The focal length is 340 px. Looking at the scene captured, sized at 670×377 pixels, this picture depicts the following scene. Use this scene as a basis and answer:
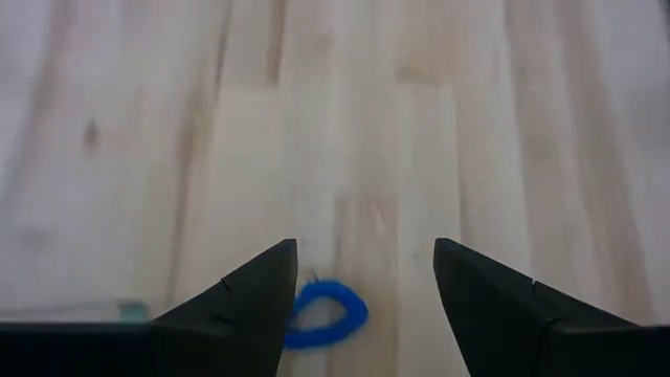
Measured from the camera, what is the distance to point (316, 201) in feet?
0.750

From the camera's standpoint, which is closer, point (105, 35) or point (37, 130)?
point (37, 130)

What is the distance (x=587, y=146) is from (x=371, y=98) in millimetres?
164

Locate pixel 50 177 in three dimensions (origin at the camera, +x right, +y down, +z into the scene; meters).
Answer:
(-0.192, -0.009, 0.224)

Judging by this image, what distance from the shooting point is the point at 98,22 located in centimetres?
25.6

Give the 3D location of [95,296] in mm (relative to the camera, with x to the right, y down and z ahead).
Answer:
(-149, 65, 206)

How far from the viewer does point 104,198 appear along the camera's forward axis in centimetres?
22.2

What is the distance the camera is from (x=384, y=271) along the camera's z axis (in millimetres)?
219

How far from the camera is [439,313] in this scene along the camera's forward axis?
0.213 m

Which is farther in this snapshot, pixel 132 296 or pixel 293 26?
pixel 293 26

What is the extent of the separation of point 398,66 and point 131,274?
23.5 centimetres

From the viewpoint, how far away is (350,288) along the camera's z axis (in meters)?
0.215

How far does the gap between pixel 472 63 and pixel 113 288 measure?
0.297 m

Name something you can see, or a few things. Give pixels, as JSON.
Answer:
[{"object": "blue ring", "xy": [325, 315]}]

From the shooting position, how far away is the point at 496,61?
26.4 centimetres

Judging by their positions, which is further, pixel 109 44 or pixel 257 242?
pixel 109 44

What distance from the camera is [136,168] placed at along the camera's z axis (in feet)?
0.751

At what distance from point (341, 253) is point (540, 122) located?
17.9 cm
